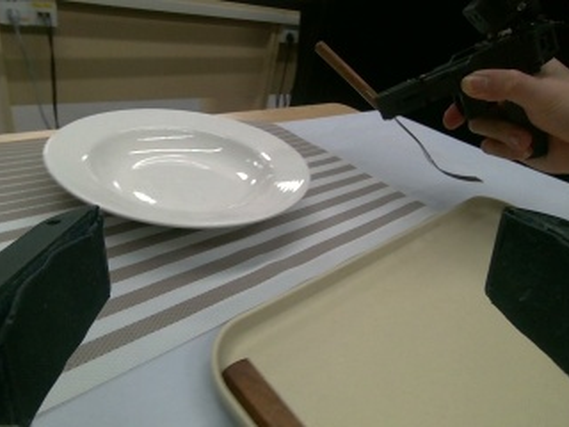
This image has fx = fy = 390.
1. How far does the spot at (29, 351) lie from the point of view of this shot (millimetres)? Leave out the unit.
61
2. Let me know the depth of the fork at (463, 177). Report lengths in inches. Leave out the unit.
19.7
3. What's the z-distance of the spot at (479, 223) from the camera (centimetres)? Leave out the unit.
39.4
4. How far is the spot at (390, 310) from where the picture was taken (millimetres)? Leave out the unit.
257
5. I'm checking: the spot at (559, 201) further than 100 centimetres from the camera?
Nope
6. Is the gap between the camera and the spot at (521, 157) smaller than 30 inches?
Yep
